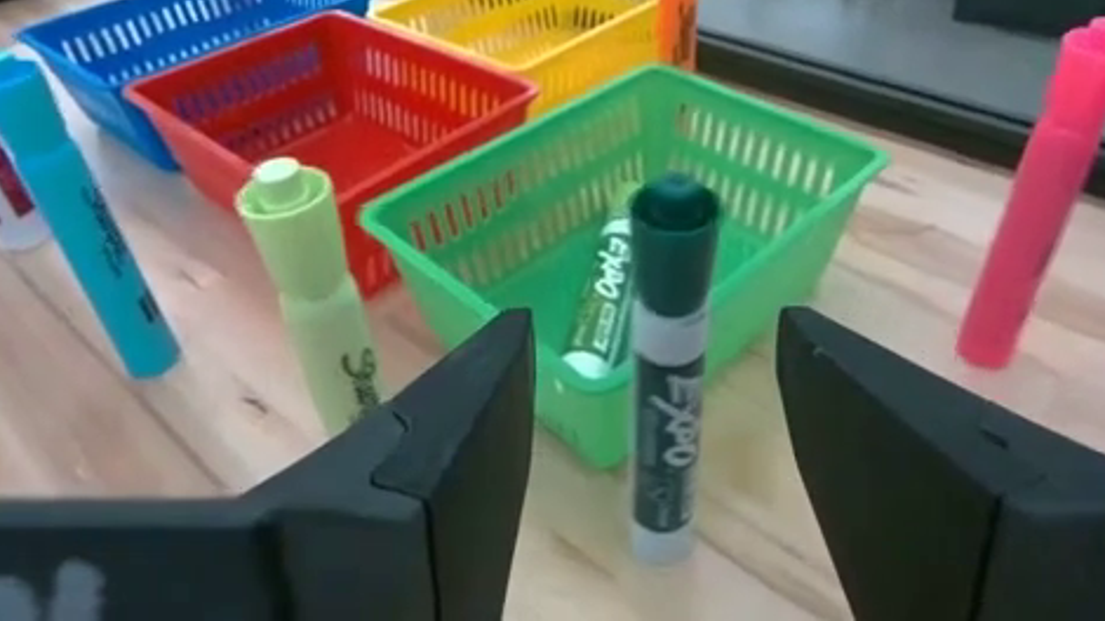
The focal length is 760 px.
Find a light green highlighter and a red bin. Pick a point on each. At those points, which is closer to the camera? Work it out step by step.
Light green highlighter: at (313, 297), depth ≈ 16.3 cm
Red bin: at (337, 92), depth ≈ 40.5 cm
Compare the depths: 16.3 < 40.5
Answer: light green highlighter
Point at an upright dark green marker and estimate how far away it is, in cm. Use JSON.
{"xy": [666, 361], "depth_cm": 16.3}
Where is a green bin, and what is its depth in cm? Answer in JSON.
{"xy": [772, 187], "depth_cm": 30.4}
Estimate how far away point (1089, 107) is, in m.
0.204
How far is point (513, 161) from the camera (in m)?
0.287
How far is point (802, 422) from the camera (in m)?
0.095
